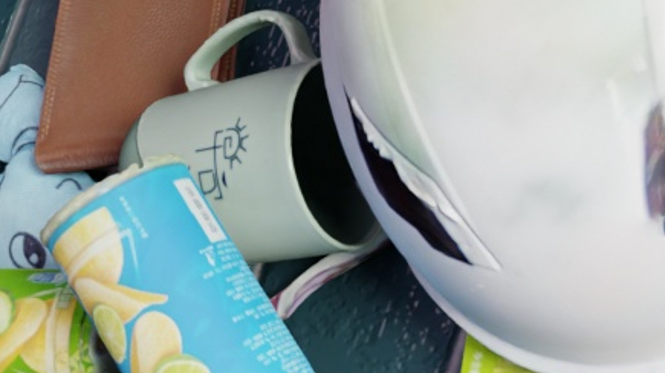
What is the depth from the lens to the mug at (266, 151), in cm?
63.6
